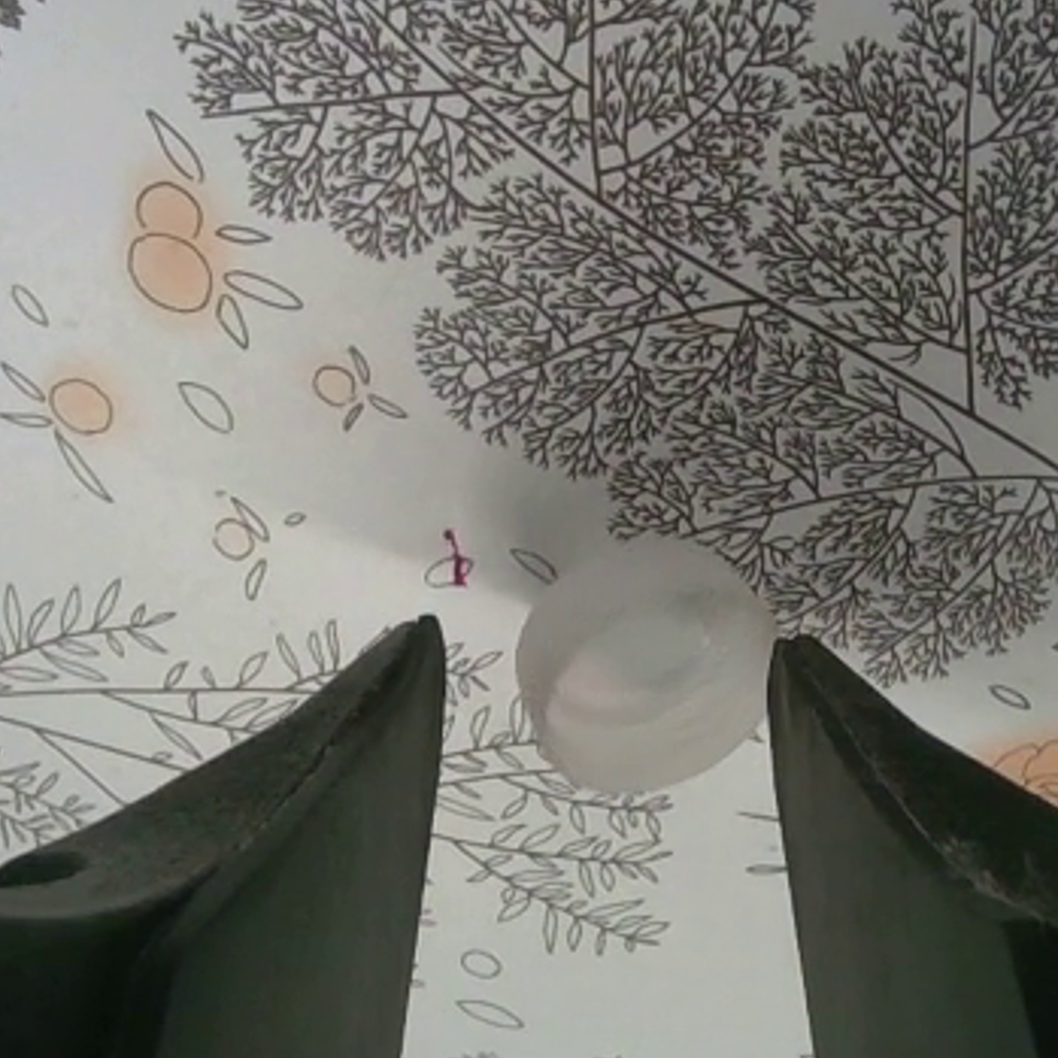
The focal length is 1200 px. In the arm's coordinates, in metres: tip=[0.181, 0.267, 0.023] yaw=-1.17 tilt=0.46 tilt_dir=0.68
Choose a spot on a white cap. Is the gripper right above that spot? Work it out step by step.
White cap: pixel (650, 641)
Spot straight below the gripper: (606, 643)
Error right in the image: about 0.005 m
Error up in the image: about 0.000 m
Image right, in the arm's axes = (cos(yaw), sin(yaw)) = (cos(-1.17), sin(-1.17)) = (0.390, -0.921)
Image up, in the arm's axes = (-sin(yaw), cos(yaw)) = (0.921, 0.390)
Move = error right * image right + error up * image up = 0.005 * (0.390, -0.921) + 0.000 * (0.921, 0.390) = (0.002, -0.005) m
Target = tip + move = (0.181, 0.267) + (0.002, -0.005) = (0.183, 0.262) m
Distance to move = sqrt(0.002^2 + (-0.005)^2) = 0.005 m
Lined up (within 0.02 m)? 0.005 < 0.02, so yes
